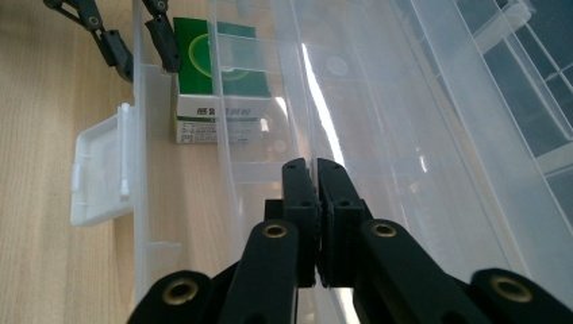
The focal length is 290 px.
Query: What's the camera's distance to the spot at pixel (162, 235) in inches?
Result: 9.8
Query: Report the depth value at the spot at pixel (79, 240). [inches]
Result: 9.0
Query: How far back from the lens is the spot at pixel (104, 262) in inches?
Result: 9.0
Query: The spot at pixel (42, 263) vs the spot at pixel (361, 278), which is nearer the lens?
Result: spot at pixel (361, 278)
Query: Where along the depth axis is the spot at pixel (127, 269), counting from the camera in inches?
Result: 9.1
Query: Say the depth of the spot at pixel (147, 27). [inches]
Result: 8.7
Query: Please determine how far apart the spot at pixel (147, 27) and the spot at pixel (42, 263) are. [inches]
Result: 7.5
